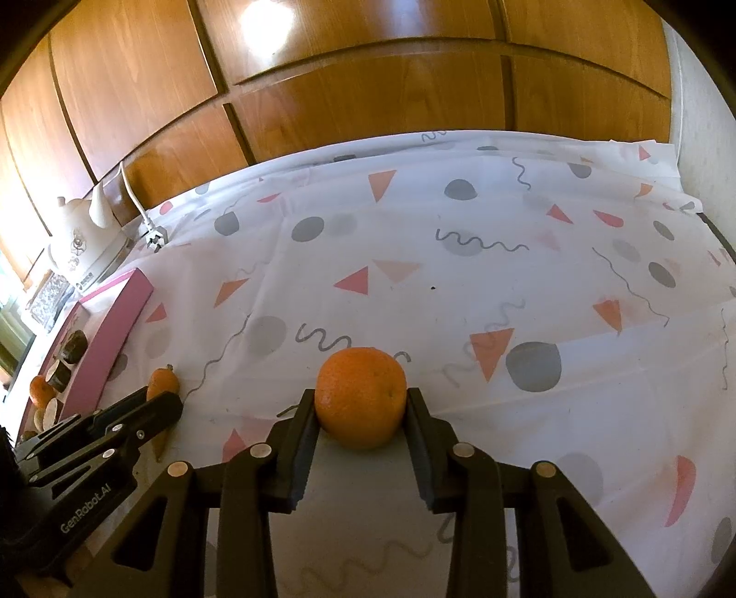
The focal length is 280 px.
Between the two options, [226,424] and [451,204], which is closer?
[226,424]

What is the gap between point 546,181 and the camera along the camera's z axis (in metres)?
0.201

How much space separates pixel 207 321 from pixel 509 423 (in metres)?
0.201

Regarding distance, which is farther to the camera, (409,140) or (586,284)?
(409,140)

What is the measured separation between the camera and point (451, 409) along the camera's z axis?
0.378 ft

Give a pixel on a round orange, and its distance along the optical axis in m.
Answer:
[361, 398], 0.098 m

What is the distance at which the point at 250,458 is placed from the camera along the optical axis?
0.236 ft

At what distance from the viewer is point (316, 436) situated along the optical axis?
10.4 centimetres

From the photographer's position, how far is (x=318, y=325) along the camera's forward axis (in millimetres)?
164

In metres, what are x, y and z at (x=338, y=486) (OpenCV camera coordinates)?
(-0.009, 0.068, 0.103)

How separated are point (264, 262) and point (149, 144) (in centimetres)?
39.5

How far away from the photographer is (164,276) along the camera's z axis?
0.245 metres

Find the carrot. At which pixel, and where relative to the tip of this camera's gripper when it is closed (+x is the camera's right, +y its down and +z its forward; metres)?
[161,382], offset (-0.124, 0.001, 0.011)

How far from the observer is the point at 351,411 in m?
0.097

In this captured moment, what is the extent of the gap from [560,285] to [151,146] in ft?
1.929

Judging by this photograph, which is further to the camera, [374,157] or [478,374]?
[374,157]

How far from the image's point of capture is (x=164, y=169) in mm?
354

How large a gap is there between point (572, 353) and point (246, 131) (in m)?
0.459

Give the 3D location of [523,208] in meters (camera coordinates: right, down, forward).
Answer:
(0.137, -0.095, 0.197)
